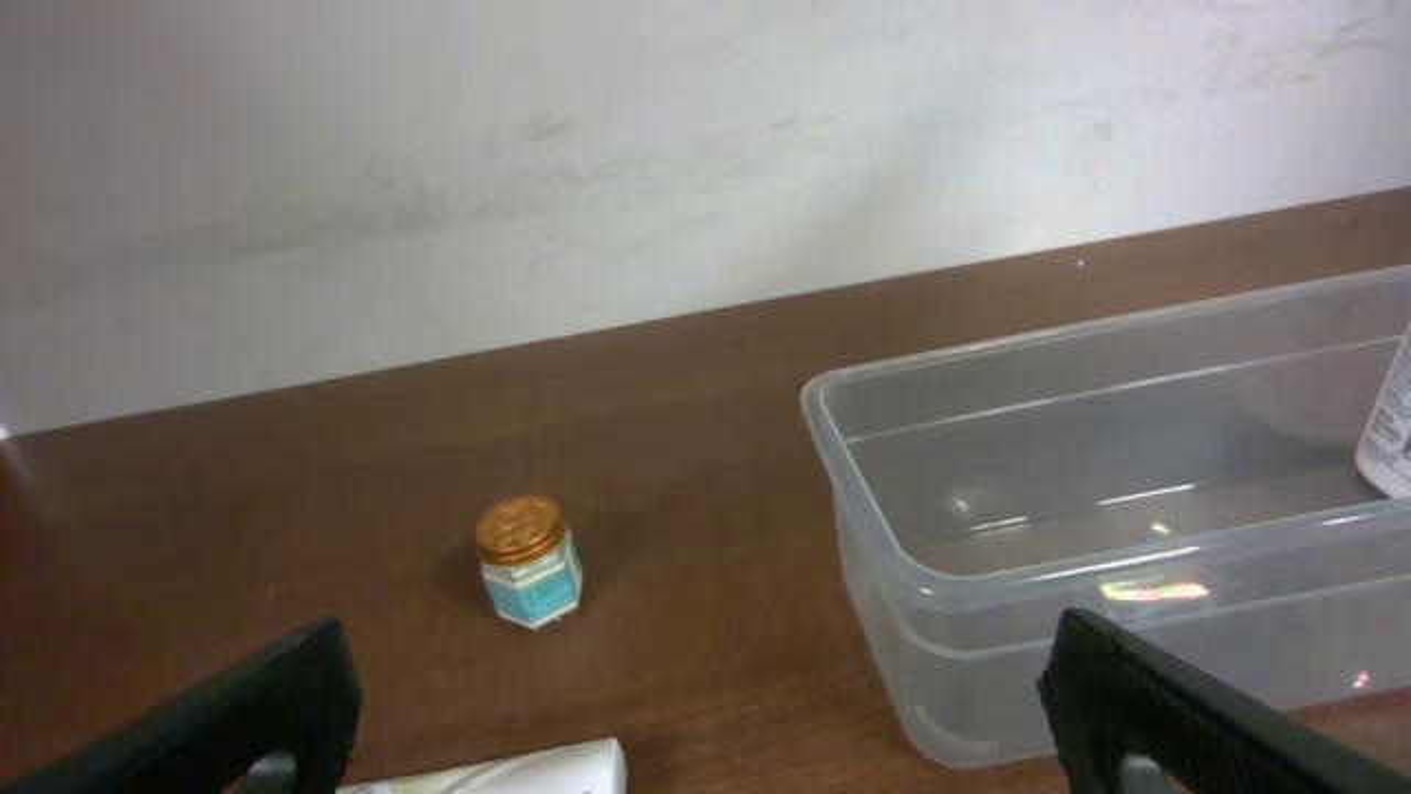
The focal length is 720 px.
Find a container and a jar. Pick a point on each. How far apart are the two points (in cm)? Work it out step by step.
Container: at (1099, 466), depth ≈ 33.8 cm
Jar: at (532, 570), depth ≈ 31.5 cm
Gap across the image ≈ 26.7 cm
Depth gap = 33.8 - 31.5 = 2.3 cm
Total distance = √(gap across the image² + depth gap²) = √(26.7² + 2.3²) = 26.8 cm
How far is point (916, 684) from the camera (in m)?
0.23
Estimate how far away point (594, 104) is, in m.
0.54
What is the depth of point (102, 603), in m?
0.40
